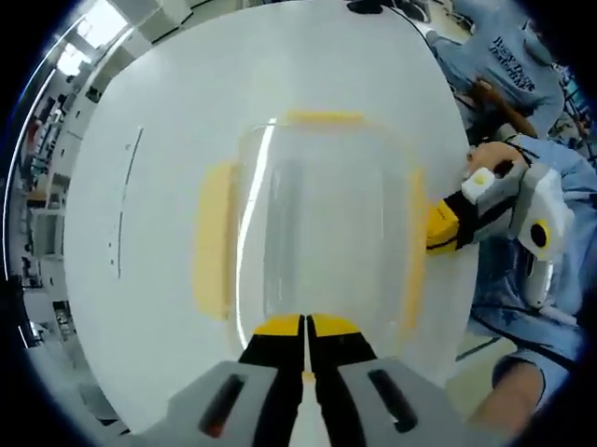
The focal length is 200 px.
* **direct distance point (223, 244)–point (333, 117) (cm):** 20.1
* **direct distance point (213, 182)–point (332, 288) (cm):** 18.5
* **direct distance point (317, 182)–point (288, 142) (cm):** 6.2
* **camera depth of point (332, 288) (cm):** 19.8
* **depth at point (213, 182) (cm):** 22.0
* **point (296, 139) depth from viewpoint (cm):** 22.0
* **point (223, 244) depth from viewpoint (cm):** 21.0
